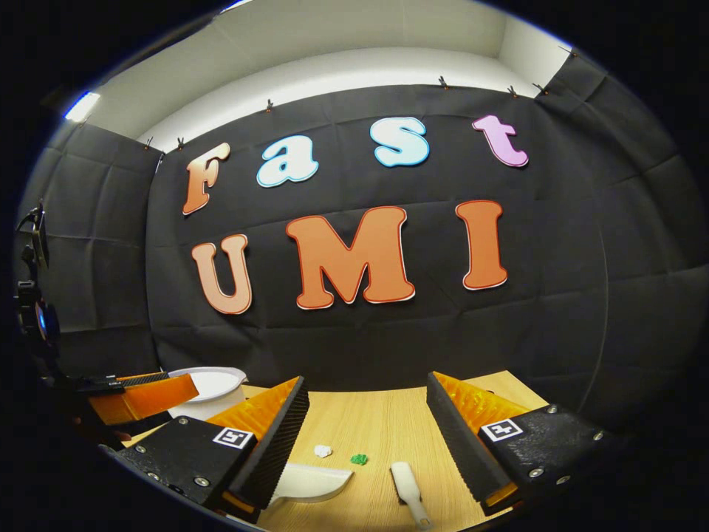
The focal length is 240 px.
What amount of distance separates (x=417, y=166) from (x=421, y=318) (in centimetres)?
51.9

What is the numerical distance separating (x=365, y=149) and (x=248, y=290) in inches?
24.61

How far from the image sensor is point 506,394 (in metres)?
0.500

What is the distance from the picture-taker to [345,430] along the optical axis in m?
0.487

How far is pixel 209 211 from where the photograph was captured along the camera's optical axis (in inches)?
28.09

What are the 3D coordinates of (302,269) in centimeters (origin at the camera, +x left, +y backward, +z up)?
(15.0, -67.2, -1.1)

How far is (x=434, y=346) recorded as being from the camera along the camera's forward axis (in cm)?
65.9

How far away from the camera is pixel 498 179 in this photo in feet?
2.047

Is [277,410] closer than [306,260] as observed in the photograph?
Yes

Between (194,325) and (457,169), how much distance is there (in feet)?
3.628

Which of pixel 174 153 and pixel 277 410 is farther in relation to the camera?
pixel 174 153

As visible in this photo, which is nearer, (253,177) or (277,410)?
(277,410)

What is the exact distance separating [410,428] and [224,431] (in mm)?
597

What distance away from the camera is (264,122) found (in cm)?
70.7

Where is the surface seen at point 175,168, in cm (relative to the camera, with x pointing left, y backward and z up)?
(79.1, -73.3, 49.4)

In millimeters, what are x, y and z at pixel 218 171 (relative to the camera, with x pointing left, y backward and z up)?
(506, -714, 403)

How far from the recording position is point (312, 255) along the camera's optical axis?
66.8cm

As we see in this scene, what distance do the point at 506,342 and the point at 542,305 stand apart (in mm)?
196

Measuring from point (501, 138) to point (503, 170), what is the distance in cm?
16.8

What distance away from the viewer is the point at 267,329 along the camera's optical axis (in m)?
0.704

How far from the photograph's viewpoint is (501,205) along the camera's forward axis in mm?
625
